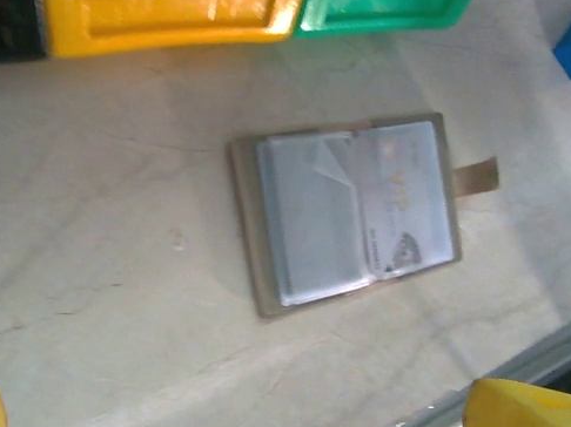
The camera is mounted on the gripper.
1. Relative to the pale card located at <408, 198>, which way, right or left in the camera view, is the gripper's sideways misalignment?
left
2. Suppose you stand behind the camera facing the same way. Which shoulder, right or left, is the pale card located at <408, 198> closer to?
right
